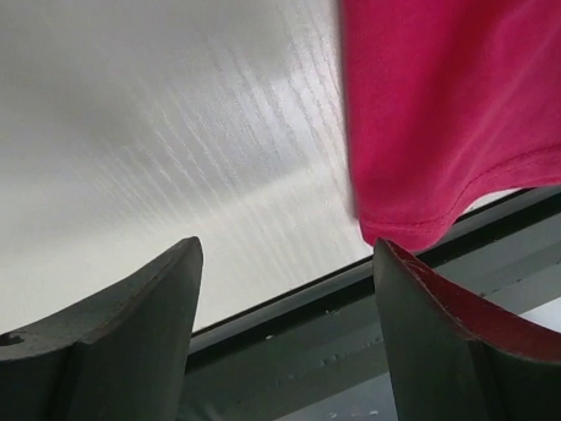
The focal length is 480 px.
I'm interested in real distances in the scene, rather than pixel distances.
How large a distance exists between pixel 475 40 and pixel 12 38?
127 mm

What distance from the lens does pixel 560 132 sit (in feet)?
0.643

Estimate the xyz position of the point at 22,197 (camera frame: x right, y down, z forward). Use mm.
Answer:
(-82, -4, 155)

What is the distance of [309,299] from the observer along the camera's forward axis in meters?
0.263

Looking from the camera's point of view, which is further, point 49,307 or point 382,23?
point 49,307

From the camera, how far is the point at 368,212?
19.9cm

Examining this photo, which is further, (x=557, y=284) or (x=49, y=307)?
(x=557, y=284)

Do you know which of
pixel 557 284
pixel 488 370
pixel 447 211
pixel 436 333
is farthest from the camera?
pixel 557 284

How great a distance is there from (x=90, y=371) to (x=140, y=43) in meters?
0.089

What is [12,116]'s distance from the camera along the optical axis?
0.133 metres

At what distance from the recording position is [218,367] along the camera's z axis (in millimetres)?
287

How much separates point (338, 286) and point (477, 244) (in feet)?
0.275

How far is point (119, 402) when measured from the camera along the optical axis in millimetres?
82

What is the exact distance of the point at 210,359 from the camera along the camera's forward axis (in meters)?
0.279

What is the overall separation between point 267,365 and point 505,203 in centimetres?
17.0

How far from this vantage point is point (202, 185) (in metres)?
0.173

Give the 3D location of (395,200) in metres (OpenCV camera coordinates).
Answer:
(0.045, -0.004, 0.189)

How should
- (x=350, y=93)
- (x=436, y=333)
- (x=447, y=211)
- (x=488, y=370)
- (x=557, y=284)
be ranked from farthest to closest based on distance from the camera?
1. (x=557, y=284)
2. (x=447, y=211)
3. (x=350, y=93)
4. (x=436, y=333)
5. (x=488, y=370)

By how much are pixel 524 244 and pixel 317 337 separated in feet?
0.447

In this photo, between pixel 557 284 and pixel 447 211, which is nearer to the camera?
pixel 447 211

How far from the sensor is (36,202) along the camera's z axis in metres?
0.158

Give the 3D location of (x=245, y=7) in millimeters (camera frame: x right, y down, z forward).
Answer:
(-9, -55, 128)
